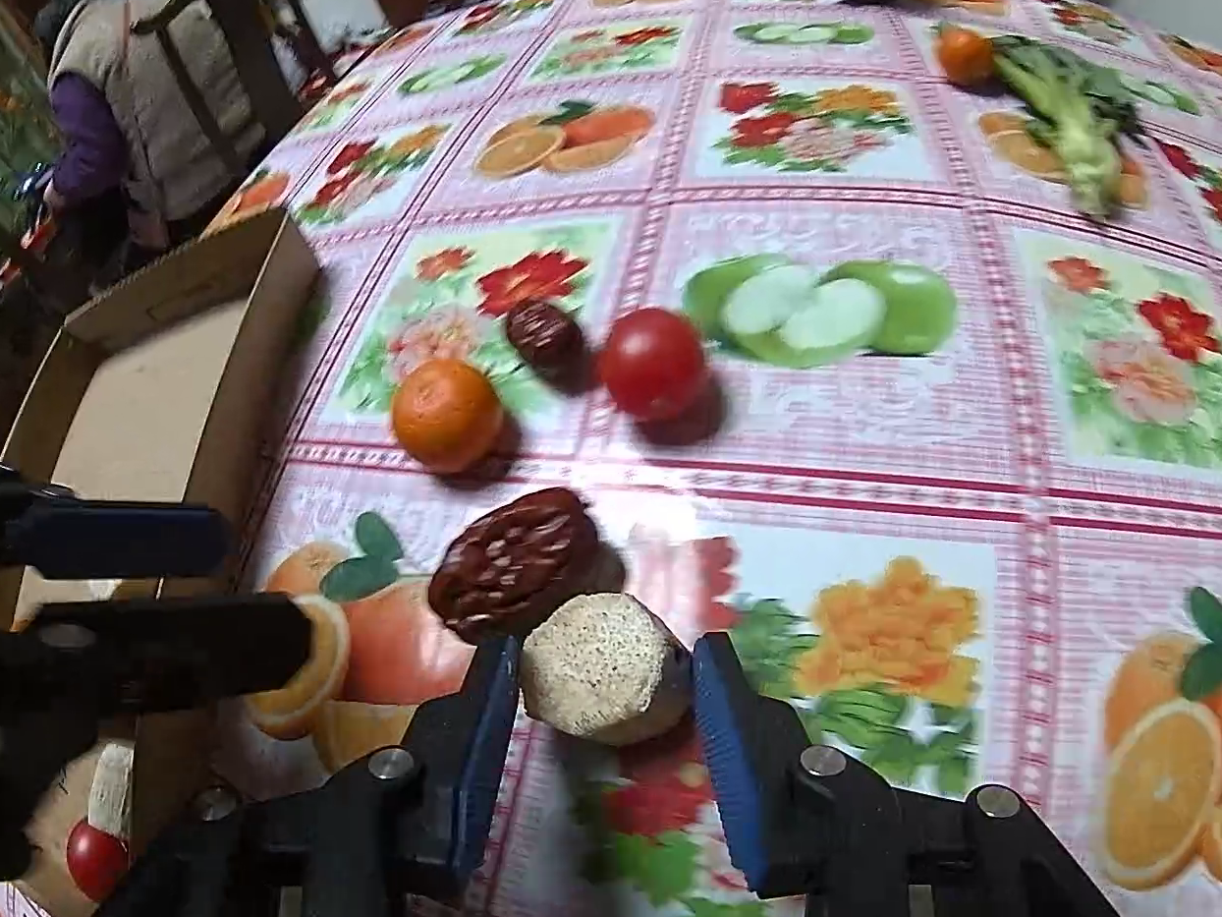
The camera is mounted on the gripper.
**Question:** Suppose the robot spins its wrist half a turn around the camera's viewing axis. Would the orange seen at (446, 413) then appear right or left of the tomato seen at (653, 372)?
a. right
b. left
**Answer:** a.

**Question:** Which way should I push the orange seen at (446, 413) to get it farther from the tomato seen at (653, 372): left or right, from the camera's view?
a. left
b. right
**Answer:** a.

